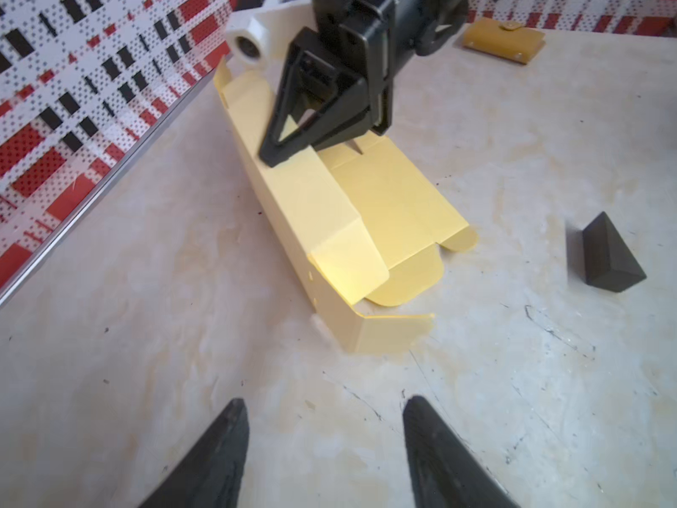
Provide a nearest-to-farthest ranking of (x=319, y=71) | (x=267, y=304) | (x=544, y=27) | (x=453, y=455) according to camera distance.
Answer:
(x=453, y=455)
(x=319, y=71)
(x=267, y=304)
(x=544, y=27)

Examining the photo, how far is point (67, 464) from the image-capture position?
0.221 metres

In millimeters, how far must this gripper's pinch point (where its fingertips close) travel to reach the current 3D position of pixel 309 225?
112

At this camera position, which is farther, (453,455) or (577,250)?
(577,250)

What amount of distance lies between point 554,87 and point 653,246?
0.805 ft

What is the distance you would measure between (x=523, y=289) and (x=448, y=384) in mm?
111

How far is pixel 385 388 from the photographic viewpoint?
236 mm

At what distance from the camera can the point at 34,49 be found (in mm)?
313

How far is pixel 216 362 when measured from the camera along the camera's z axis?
0.253 meters

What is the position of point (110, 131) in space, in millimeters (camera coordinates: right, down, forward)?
(-346, -174, 416)

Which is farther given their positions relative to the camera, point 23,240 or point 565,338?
point 23,240

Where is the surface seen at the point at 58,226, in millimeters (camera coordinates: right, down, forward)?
(-377, -35, 368)

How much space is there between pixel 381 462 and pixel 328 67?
259 mm

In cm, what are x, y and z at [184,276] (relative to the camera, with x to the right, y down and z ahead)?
(-16.4, 2.2, 29.8)

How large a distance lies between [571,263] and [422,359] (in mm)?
171

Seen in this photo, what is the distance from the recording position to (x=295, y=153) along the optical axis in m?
0.197

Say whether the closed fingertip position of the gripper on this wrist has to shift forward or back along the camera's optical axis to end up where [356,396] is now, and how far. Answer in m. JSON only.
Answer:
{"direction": "forward", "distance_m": 0.140}

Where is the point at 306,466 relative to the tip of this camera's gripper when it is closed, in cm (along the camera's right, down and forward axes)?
(-2.0, 9.7, 11.9)

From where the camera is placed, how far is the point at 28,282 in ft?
1.005

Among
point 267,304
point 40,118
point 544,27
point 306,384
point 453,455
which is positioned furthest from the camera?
point 544,27

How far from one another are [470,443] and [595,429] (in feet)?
0.295

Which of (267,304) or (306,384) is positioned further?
(267,304)

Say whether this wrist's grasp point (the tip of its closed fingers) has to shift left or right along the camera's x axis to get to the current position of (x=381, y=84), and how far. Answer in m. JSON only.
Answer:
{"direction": "right", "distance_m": 0.033}

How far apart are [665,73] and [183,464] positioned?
0.656 meters

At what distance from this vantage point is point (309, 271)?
190 millimetres

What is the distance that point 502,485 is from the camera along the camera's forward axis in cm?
20.4

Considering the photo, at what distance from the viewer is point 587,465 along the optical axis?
20.7cm
